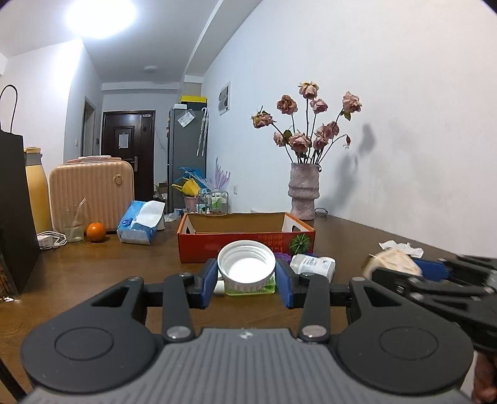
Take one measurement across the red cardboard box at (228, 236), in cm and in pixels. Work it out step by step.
Physical size ≈ 32.0 cm
Opposite edges: (178, 238), (314, 235)
Size in the image = √((314 − 178)² + (238 − 235)²) = 136 px
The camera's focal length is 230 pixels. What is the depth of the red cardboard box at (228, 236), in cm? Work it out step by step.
Depth = focal length × physical size ÷ size in the image = 230 × 32.0 ÷ 136 = 54.1 cm
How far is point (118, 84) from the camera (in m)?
3.706
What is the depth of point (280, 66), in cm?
141.1
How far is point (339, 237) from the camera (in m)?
0.730
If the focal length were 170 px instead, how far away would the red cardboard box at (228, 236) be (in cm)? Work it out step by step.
Depth = focal length × physical size ÷ size in the image = 170 × 32.0 ÷ 136 = 40.0 cm
